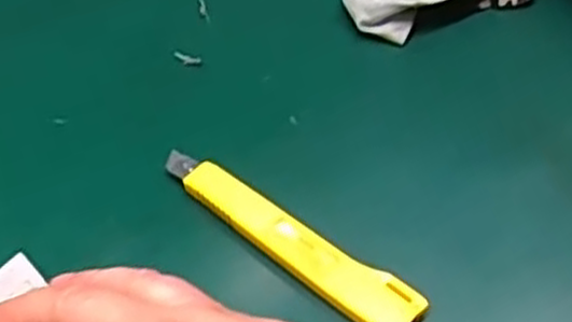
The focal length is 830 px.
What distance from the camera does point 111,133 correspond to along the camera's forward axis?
388 mm

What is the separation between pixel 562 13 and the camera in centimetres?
40.0

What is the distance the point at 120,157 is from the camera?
37.9 cm

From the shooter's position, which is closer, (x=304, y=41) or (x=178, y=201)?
(x=178, y=201)

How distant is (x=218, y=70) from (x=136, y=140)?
5.1 centimetres

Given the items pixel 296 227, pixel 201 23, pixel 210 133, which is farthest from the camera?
pixel 201 23

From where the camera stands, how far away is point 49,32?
1.430 ft

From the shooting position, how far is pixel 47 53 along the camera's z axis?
42.5 cm

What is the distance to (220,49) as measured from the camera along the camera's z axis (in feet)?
1.340

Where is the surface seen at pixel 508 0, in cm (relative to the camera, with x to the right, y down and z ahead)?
(11.3, -8.2, 41.2)

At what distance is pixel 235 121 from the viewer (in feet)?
1.253

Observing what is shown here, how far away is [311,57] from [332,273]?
0.125 meters

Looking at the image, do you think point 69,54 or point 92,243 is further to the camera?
point 69,54

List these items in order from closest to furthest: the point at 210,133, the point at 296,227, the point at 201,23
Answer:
1. the point at 296,227
2. the point at 210,133
3. the point at 201,23

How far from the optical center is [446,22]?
1.352ft

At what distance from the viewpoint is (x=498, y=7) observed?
16.28 inches

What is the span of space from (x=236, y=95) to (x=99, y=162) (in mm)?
67

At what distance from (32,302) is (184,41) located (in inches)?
6.77

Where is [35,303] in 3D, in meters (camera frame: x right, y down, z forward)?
(-0.081, 0.046, 0.282)

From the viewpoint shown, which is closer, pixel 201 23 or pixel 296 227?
pixel 296 227

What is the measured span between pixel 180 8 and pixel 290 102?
90 mm

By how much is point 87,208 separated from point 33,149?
1.68 inches

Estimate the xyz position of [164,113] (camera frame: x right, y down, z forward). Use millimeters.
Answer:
(-55, -22, 390)
